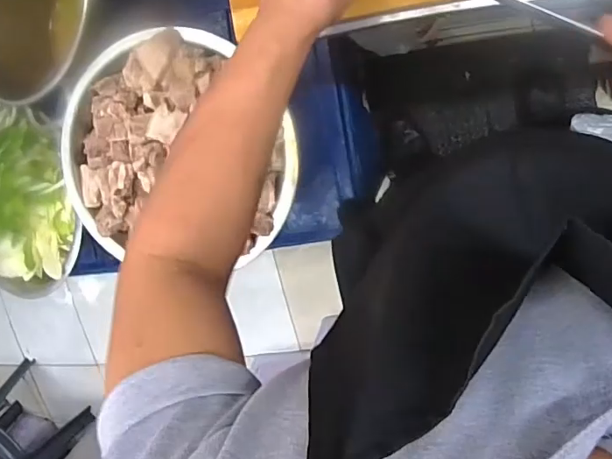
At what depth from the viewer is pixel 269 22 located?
0.42m

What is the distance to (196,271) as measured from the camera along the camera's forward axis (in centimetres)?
32.8

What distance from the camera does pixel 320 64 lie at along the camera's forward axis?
33.51 inches

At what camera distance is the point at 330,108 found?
85.4 cm

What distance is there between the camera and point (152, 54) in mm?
670

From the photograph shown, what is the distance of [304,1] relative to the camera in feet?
1.35

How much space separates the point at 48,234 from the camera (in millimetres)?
927

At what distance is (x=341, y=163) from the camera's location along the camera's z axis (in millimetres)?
863
